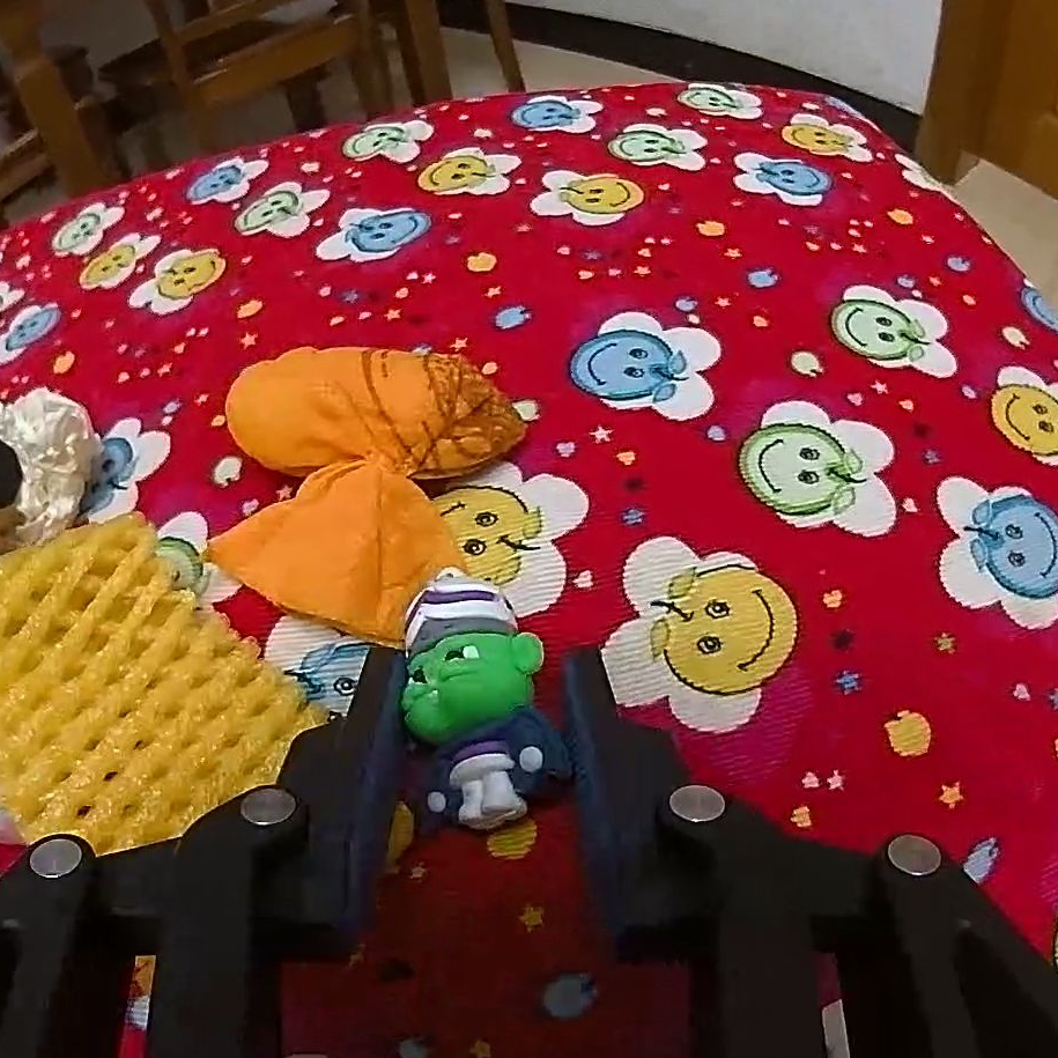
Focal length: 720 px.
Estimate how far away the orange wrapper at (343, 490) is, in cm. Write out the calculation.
Physical size ≈ 5.8 cm
Opposite edges: (292, 614), (401, 350)
Apparent size = √((401 - 292)² + (614 - 350)²) = 286 px
Distance = focal length · physical size / apparent size = 720 · 5.8 / 286 = 14.6 cm
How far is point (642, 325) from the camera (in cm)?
18.3
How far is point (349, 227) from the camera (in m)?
0.232
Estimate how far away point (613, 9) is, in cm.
159.2
